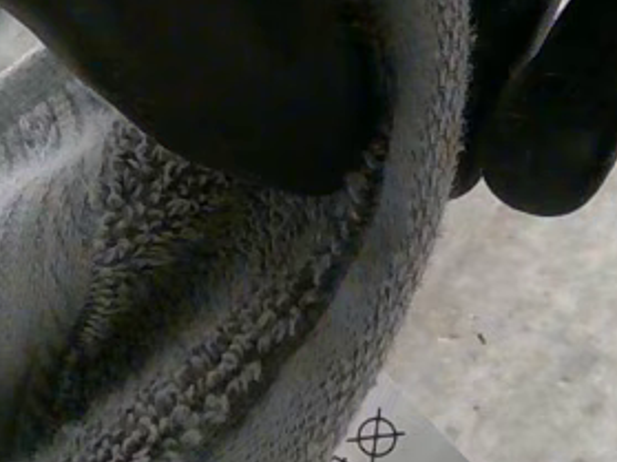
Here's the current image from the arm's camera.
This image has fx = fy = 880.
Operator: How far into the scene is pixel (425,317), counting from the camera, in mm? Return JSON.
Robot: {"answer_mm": 716}
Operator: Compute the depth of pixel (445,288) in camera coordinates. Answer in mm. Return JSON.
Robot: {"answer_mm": 716}
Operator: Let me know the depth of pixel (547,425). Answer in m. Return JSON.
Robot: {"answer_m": 0.650}
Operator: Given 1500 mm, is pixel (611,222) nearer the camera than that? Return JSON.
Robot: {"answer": true}
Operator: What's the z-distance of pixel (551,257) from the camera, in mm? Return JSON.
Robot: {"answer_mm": 689}
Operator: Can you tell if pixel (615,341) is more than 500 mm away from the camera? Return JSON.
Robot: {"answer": true}
